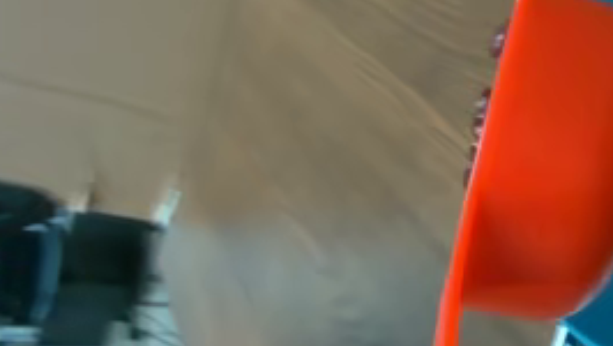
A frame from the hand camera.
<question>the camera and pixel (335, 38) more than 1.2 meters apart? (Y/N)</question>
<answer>N</answer>
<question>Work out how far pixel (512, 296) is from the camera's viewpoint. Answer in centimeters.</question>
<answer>11.7 centimeters</answer>
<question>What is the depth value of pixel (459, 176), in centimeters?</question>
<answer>47.9 centimeters</answer>
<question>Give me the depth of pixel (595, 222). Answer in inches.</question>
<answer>4.4 inches</answer>
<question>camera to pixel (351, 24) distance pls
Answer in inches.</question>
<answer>26.7 inches</answer>
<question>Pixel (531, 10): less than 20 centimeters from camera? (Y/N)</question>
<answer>Y</answer>
